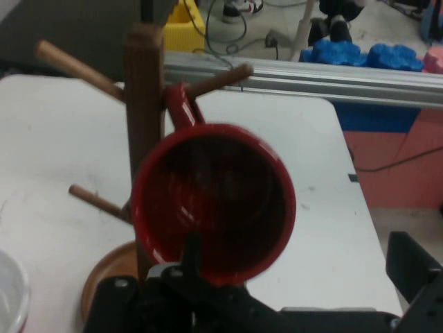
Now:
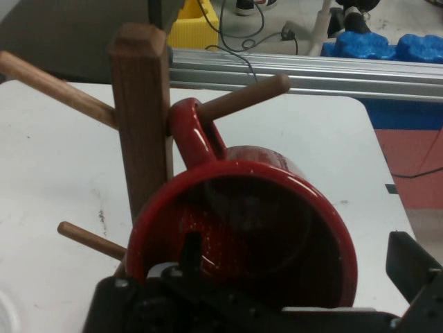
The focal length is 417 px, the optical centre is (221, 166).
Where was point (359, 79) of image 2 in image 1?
[332, 83]
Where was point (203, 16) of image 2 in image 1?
[190, 21]
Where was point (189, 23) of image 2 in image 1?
[177, 27]
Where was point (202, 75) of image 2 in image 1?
[188, 75]
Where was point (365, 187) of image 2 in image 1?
[331, 175]
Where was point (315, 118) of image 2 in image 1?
[289, 116]
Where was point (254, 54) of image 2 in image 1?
[237, 58]
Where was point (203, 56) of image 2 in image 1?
[190, 58]
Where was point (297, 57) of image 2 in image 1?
[274, 61]
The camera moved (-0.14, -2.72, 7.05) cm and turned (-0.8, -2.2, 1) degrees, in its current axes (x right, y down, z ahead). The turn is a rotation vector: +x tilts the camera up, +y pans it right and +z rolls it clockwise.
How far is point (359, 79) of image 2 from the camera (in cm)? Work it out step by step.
Same point in image 1: (332, 83)
Lens distortion: small
Corrected for the turn = (332, 83) rotated by (0.8, 2.2, -1) degrees = (348, 74)
Disparity in x = 348 - 359 = -11 px
Pixels from centre = 348 - 221 = 127 px
Depth = (focal length * move right - pixels from centre * move ahead) / disparity = (417 * (-0.14) - 127 * 7.05) / (-11) = (-58.38 - 895.35) / (-11) = -953.73 / (-11) = 86.7 cm
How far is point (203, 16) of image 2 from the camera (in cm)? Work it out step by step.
Same point in image 1: (190, 21)
Lens distortion: small
Corrected for the turn = (190, 21) rotated by (0.8, 2.2, -1) degrees = (203, 15)
Disparity in y = 15 - 16 = -1 px, too small to triangulate
Depth ~ 96.1 cm
